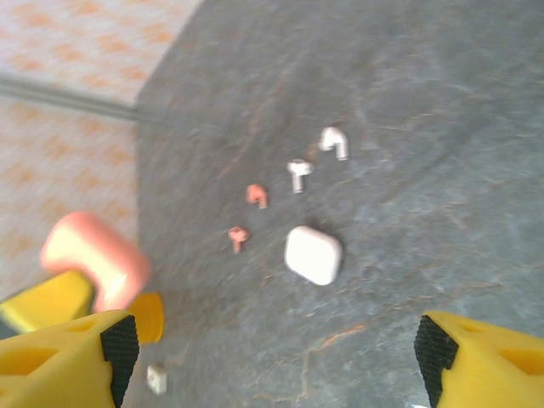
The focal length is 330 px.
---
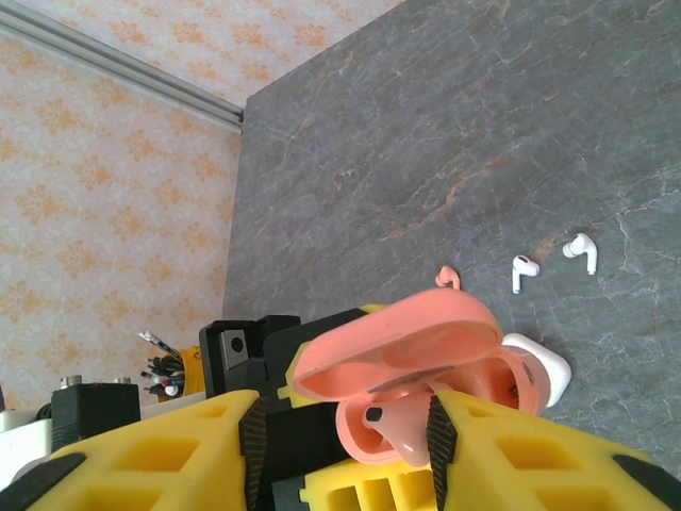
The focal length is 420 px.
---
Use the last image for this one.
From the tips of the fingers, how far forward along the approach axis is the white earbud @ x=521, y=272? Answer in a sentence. Looking down the gripper's axis, the fingertips are behind the white earbud @ x=521, y=272 by 9.8 inches.
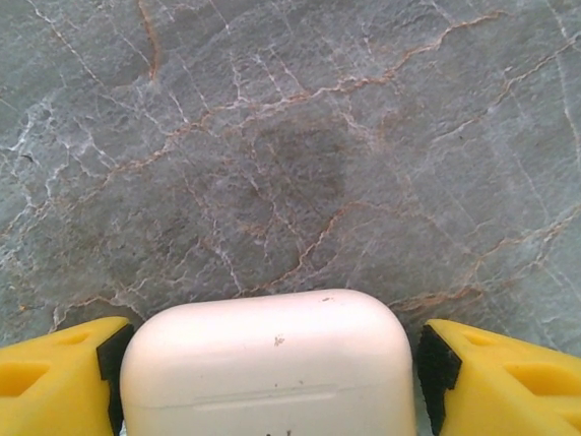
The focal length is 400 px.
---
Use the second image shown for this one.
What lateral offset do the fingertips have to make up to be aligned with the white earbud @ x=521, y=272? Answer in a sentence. Laterally, the white earbud @ x=521, y=272 lies away from the gripper tips by 6.0 inches to the right.
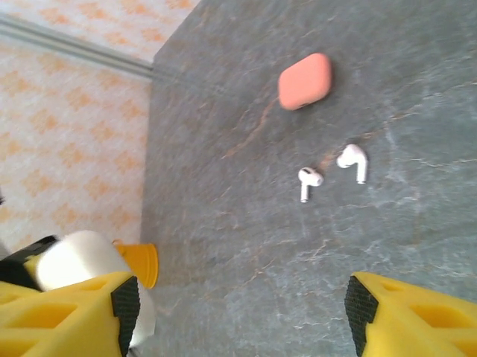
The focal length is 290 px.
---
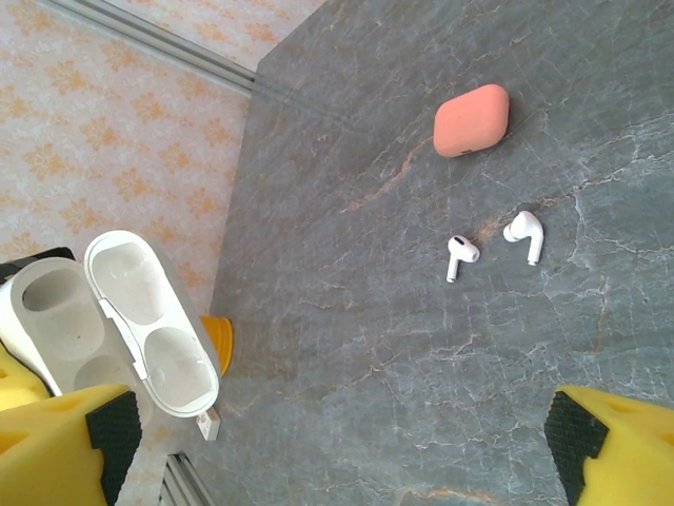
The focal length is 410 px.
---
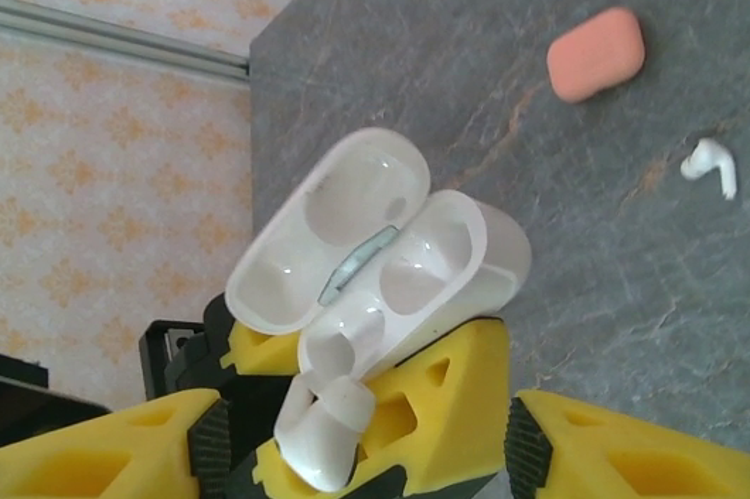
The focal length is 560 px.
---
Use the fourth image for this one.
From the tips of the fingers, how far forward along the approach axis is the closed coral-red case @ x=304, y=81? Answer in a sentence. Depth-wise, along the approach, the closed coral-red case @ x=304, y=81 lies in front of the fingers by 8.6 inches.
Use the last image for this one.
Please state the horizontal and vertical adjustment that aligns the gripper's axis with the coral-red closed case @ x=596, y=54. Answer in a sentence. For a straight-on approach to the coral-red closed case @ x=596, y=54, shift the end effector 5.5 inches to the right and 0.4 inches up.
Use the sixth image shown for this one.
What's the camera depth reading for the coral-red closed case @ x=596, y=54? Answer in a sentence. The distance from the camera to the coral-red closed case @ x=596, y=54 comes out to 13.1 inches.
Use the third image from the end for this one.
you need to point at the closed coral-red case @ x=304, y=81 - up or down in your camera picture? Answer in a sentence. Seen from the hand camera, aiming at the closed coral-red case @ x=304, y=81 calls for a shift up.
